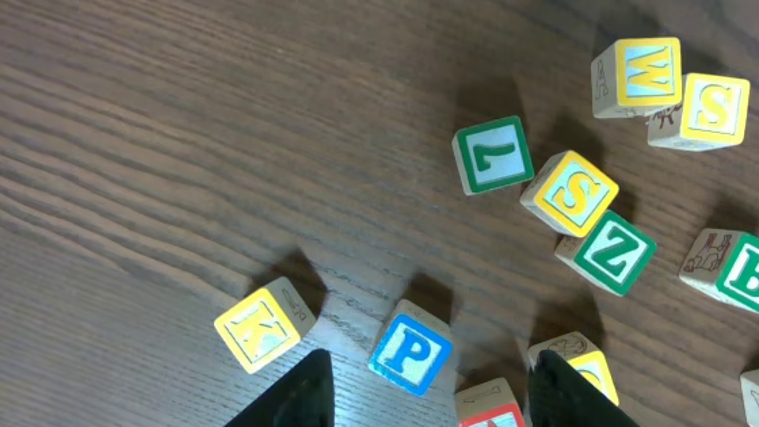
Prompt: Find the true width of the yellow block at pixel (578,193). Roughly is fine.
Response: 3 centimeters

